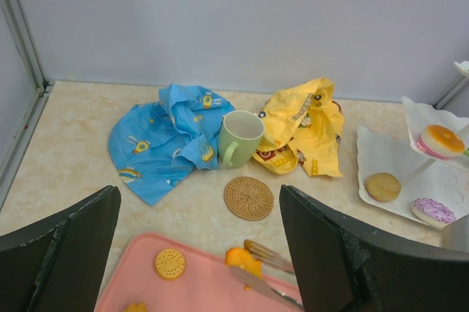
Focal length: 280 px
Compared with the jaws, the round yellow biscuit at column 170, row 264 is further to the left in the image.
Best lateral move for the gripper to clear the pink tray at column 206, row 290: left.
